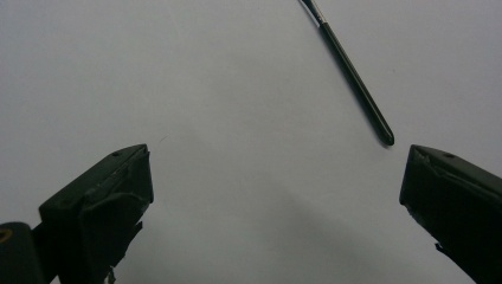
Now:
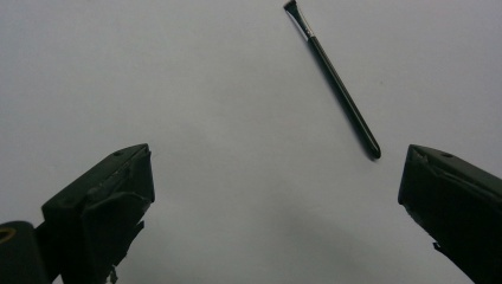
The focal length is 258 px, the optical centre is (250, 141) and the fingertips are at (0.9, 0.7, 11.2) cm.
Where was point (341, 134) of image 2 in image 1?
[354, 121]
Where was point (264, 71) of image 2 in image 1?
[274, 57]
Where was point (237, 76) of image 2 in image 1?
[246, 62]
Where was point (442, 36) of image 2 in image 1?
[455, 25]
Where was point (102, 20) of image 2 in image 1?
[108, 2]
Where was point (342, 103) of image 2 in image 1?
[355, 91]
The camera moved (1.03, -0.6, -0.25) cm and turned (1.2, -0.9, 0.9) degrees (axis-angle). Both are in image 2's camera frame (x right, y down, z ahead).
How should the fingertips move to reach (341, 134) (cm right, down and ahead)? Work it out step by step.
Same point in image 1: (354, 121)
Lens distortion: small
Corrected for the turn = (354, 121) rotated by (-1.2, 0.9, -0.9) degrees = (358, 125)
Shift in x = 358 - 341 = 17 px
Pixels from centre = 358 - 250 = 108 px
Depth = (focal length * move right - pixels from centre * move ahead) / shift = (258 * 1.03 - 108 * (-0.25)) / 17 = (265.74 - (-27)) / 17 = 292.74 / 17 = 17.2 cm
Right of the camera = (x - centre x) * depth / focal length = (341 - 250) * 17.2 / 258 = 6.1 cm
Down from the camera = (y - centre y) * depth / focal length = (134 - 141) * 17.2 / 258 = -0.5 cm
Offset = (right, down, depth) - fingertips = (6.1, -0.5, 17.2) - (0.9, 0.7, 11.2) = (5.2, -1.2, 6.0) cm
Between the fingers? no
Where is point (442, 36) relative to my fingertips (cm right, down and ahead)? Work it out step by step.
Same point in image 1: (455, 25)
Lens distortion: small
Corrected for the turn = (455, 25) rotated by (-1.2, 0.9, -0.9) degrees = (458, 27)
Shift in x = 458 - 442 = 16 px
Pixels from centre = 458 - 250 = 208 px
Depth = (focal length * move right - pixels from centre * move ahead) / shift = (258 * 1.03 - 208 * (-0.25)) / 16 = (265.74 - (-52)) / 16 = 317.74 / 16 = 19.9 cm
Right of the camera = (x - centre x) * depth / focal length = (442 - 250) * 19.9 / 258 = 14.8 cm
Down from the camera = (y - centre y) * depth / focal length = (36 - 141) * 19.9 / 258 = -8.1 cm
Offset = (right, down, depth) - fingertips = (14.8, -8.1, 19.9) - (0.9, 0.7, 11.2) = (13.9, -8.8, 8.7) cm
Between the fingers? no
